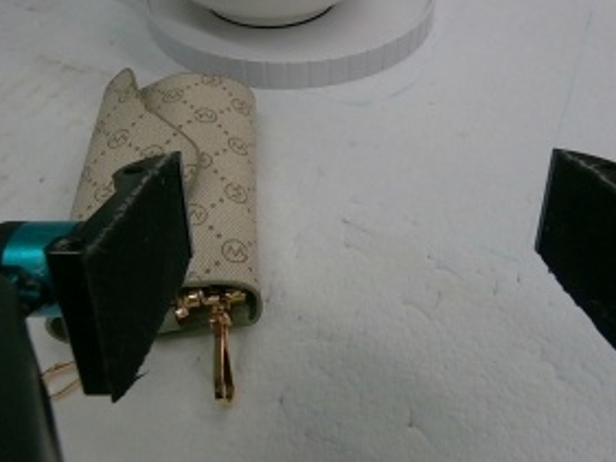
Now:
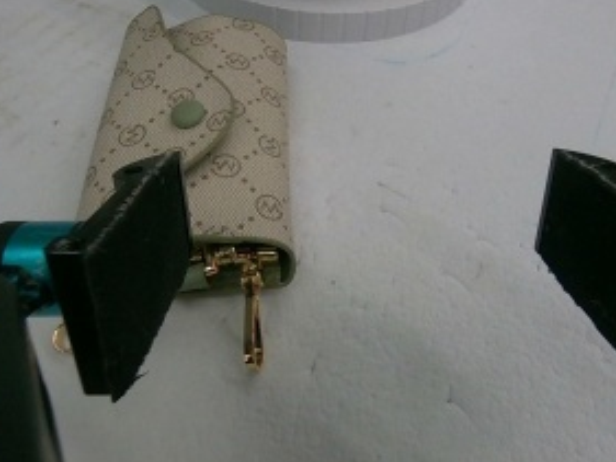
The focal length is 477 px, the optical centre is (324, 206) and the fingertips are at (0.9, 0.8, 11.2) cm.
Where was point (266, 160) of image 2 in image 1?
[232, 207]
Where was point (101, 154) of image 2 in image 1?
[79, 210]
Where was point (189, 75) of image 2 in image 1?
[159, 132]
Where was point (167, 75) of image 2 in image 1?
[139, 133]
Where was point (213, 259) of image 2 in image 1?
[183, 303]
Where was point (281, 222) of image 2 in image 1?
[246, 264]
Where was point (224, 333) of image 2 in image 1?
[198, 372]
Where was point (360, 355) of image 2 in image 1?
[325, 386]
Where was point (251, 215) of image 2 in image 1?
[216, 260]
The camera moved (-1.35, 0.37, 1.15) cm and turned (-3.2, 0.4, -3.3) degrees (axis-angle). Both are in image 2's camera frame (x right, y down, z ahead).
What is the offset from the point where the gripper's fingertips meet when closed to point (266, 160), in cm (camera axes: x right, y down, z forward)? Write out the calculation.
In image 1: (232, 207)
Lens distortion: small
With the camera's turn undone = (232, 207) rotated by (3.2, -0.4, 3.3) degrees = (229, 175)
Disparity in x = 229 - 266 = -37 px
Pixels from centre = 229 - 324 = -95 px
Depth = (focal length * move right - pixels from centre * move ahead) / disparity = (477 * (-1.35) - (-95) * 1.15) / (-37) = (-643.95 - (-109.25)) / (-37) = -534.7 / (-37) = 14.5 cm
Right of the camera = (x - centre x) * depth / focal length = (266 - 324) * 14.5 / 477 = -1.8 cm
Down from the camera = (y - centre y) * depth / focal length = (160 - 206) * 14.5 / 477 = -1.4 cm
Offset = (right, down, depth) - fingertips = (-1.8, -1.4, 14.5) - (0.9, 0.8, 11.2) = (-2.7, -2.2, 3.3) cm
Would closing now pinch that exact spot? no
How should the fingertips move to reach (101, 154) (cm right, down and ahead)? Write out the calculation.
In image 1: (79, 210)
Lens distortion: small
With the camera's turn undone = (79, 210) rotated by (3.2, -0.4, 3.3) degrees = (75, 169)
Disparity in x = 75 - 101 = -26 px
Pixels from centre = 75 - 324 = -249 px
Depth = (focal length * move right - pixels from centre * move ahead) / disparity = (477 * (-1.35) - (-249) * 1.15) / (-26) = (-643.95 - (-286.35)) / (-26) = -357.6 / (-26) = 13.8 cm
Right of the camera = (x - centre x) * depth / focal length = (101 - 324) * 13.8 / 477 = -6.5 cm
Down from the camera = (y - centre y) * depth / focal length = (154 - 206) * 13.8 / 477 = -1.5 cm
Offset = (right, down, depth) - fingertips = (-6.5, -1.5, 13.8) - (0.9, 0.8, 11.2) = (-7.4, -2.3, 2.6) cm
Would closing now pinch that exact spot? no
